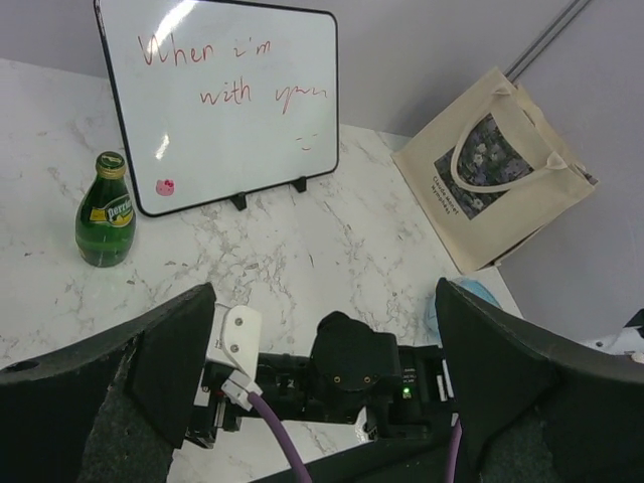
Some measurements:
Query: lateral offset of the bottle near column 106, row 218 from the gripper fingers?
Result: I'd say 256 mm to the left.
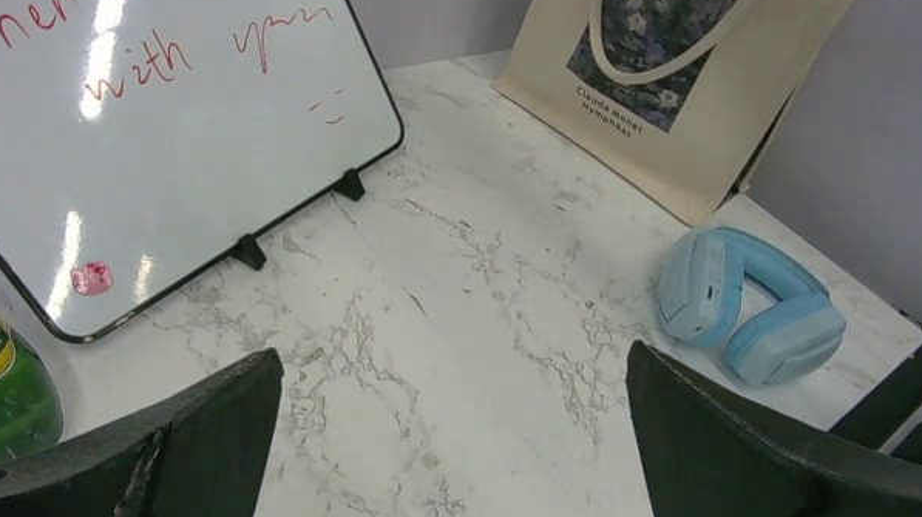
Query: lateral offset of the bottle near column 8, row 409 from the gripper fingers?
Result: I'd say 274 mm to the left.
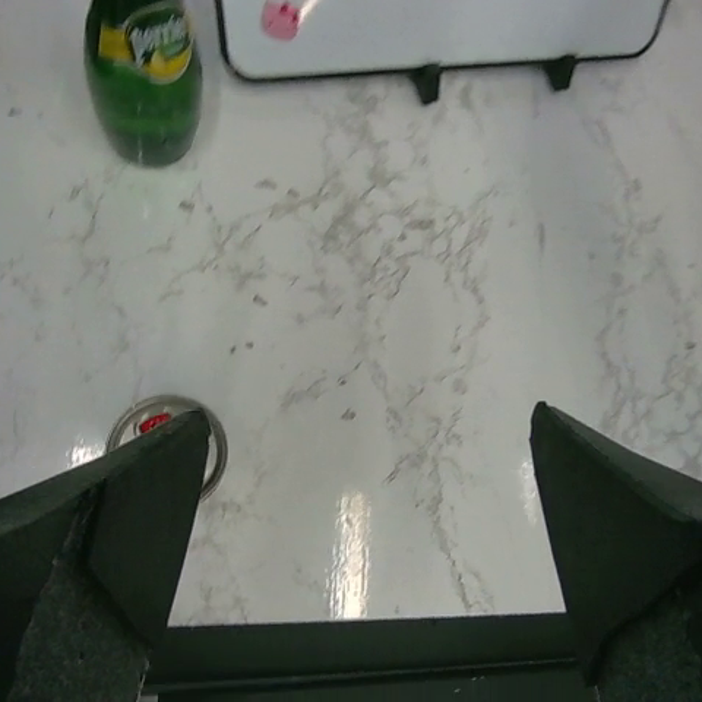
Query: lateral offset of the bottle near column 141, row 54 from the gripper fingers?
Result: I'd say 121 mm to the left.
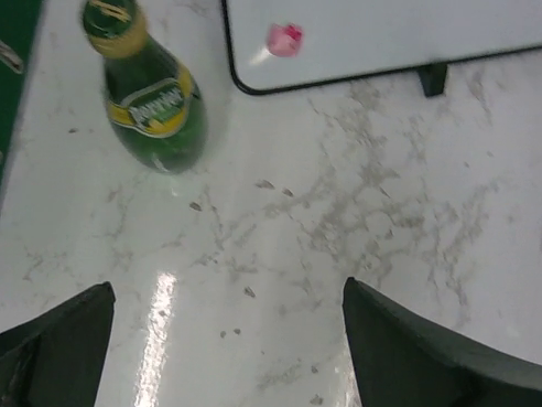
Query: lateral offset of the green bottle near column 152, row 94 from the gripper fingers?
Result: I'd say 41 mm to the left.
